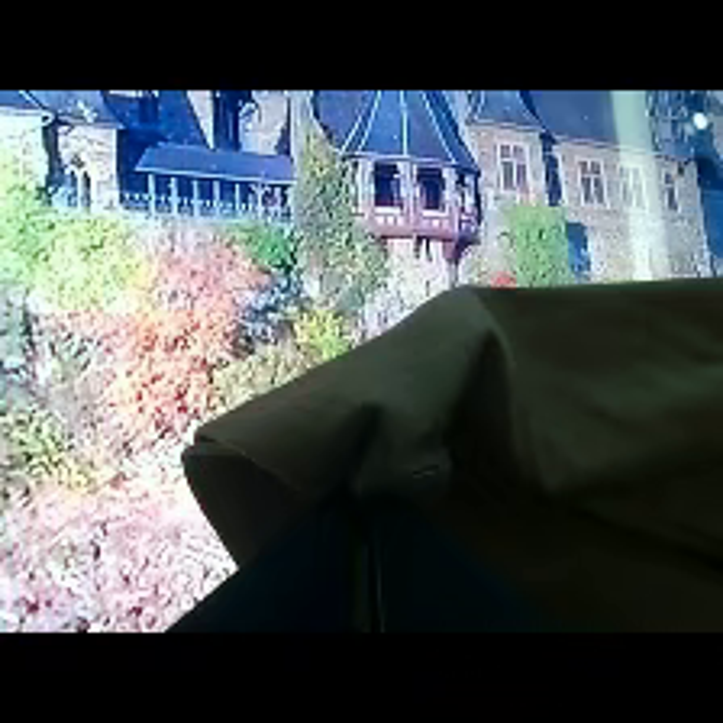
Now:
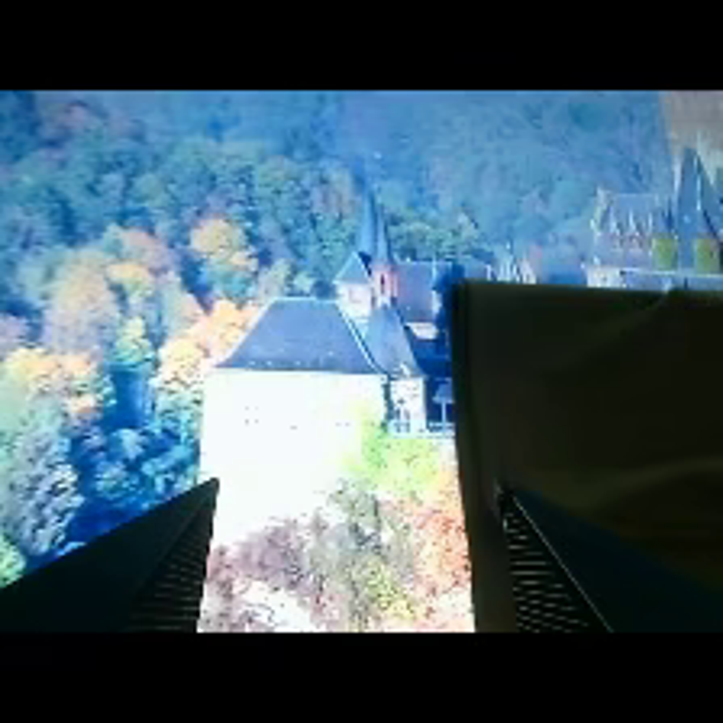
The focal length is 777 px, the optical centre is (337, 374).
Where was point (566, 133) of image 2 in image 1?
out of view
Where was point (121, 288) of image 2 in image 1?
out of view
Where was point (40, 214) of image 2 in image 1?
out of view
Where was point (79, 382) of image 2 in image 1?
out of view
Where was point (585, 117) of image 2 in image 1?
out of view
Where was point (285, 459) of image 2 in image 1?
out of view
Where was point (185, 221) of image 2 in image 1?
out of view
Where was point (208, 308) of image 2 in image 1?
out of view
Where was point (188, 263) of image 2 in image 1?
out of view
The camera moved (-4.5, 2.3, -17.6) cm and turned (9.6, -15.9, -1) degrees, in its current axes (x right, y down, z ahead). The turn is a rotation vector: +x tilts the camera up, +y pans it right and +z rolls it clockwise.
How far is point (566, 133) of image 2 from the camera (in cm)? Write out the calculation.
Match in image 1: out of view, so can't triangulate
Estimated depth: about 51.2 cm
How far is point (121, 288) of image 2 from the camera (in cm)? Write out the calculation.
Match in image 1: out of view, so can't triangulate
Estimated depth: about 45.7 cm
